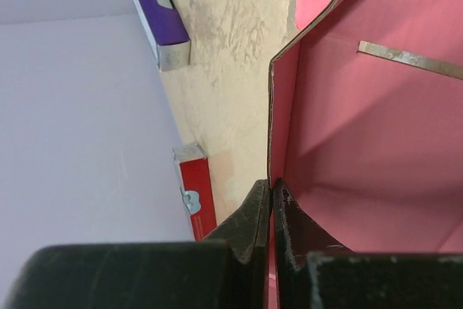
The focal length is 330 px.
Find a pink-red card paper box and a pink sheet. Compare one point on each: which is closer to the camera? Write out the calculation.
Pink-red card paper box: at (189, 157), depth ≈ 48.8 cm
Pink sheet: at (407, 159), depth ≈ 13.1 cm
Compare the depths: 13.1 < 48.8
Closer to the camera: pink sheet
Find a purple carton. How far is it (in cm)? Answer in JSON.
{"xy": [169, 39], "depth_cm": 39.4}
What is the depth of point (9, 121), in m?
0.595
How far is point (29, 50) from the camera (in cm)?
64.7
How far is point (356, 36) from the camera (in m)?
0.117
